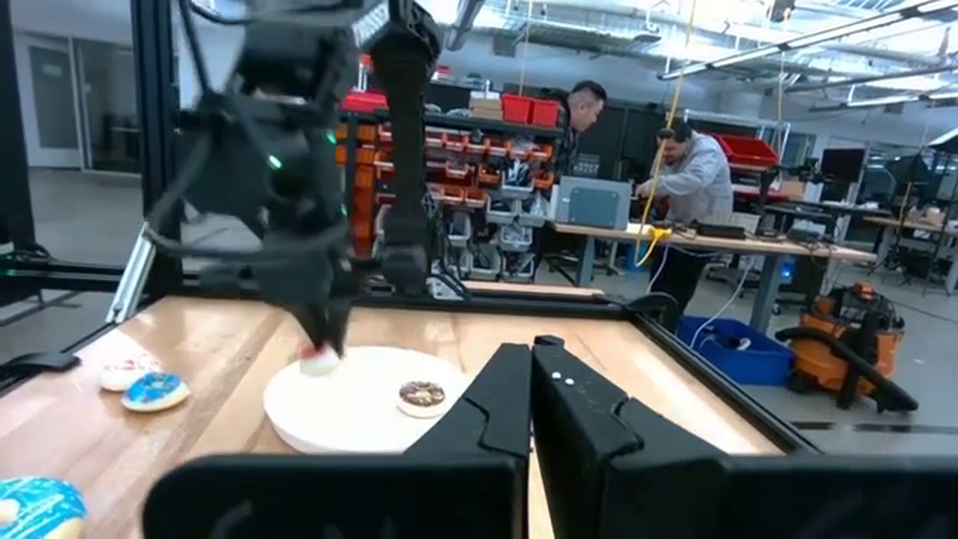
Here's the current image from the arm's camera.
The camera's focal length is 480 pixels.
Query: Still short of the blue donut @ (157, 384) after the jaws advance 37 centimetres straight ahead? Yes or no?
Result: no
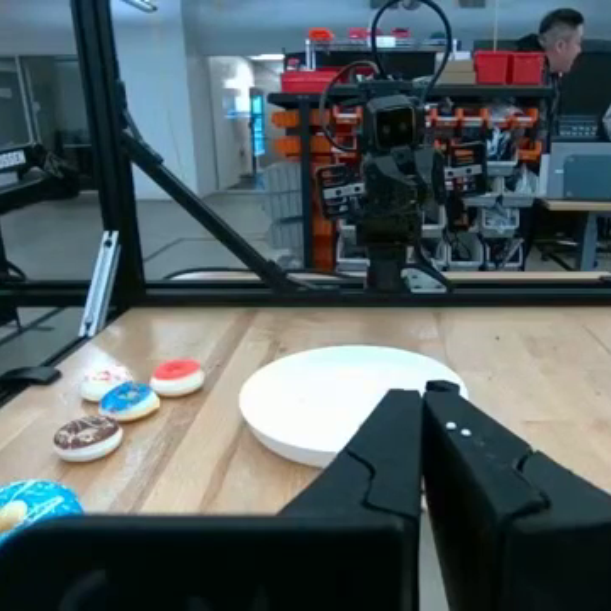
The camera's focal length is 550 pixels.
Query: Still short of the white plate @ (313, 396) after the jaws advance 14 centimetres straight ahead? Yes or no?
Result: yes
